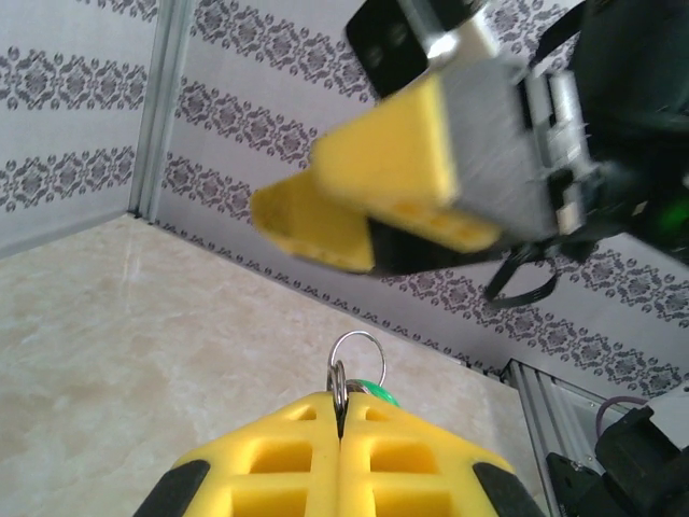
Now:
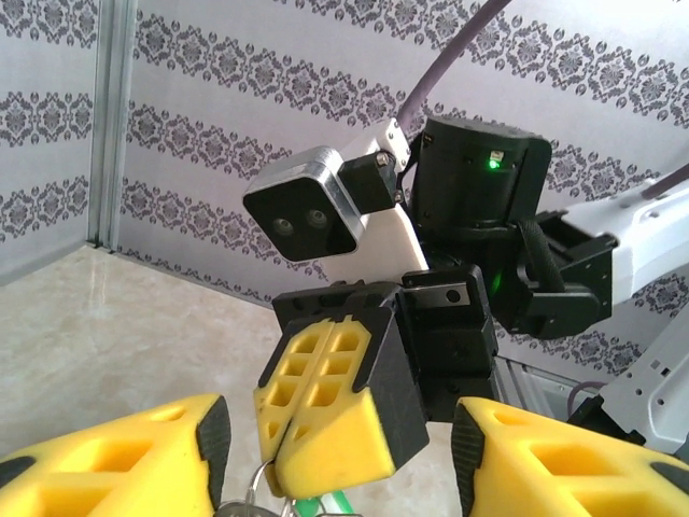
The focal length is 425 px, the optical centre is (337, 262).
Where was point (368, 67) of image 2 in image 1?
hidden
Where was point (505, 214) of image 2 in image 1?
moved
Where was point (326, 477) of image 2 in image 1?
moved
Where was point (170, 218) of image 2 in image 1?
[209, 195]
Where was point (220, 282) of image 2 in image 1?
[251, 264]
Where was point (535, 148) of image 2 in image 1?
moved
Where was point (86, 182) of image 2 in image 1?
[133, 153]
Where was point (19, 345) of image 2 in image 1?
[59, 298]
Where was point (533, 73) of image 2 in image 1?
hidden
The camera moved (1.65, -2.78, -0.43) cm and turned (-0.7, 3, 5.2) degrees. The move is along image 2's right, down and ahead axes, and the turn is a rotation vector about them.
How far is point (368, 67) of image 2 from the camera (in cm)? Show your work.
Match in image 1: hidden, so can't triangulate
Depth ≈ 61.9 cm
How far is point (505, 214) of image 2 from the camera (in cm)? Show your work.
Match in image 1: it moved, so can't triangulate
Depth ≈ 23.9 cm
